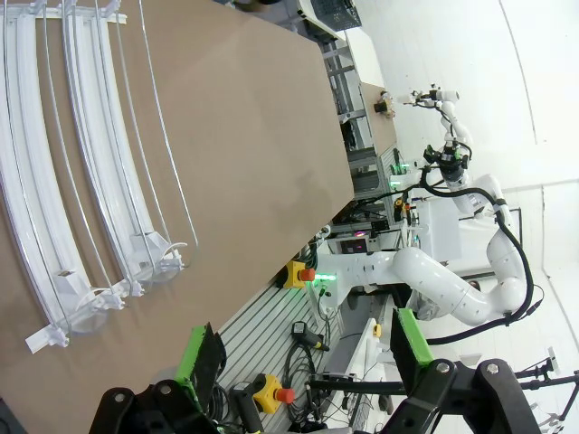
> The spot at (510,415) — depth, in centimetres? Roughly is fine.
Depth: 6 cm.
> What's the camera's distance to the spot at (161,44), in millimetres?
Approximately 442 mm.
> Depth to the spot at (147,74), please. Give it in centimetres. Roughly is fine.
It's 42 cm away.
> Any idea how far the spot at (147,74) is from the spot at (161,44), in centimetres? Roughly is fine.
Just about 7 cm.
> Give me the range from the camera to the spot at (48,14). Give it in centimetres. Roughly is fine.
It's roughly 26 cm from the lens.
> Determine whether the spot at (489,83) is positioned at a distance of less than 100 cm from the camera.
no
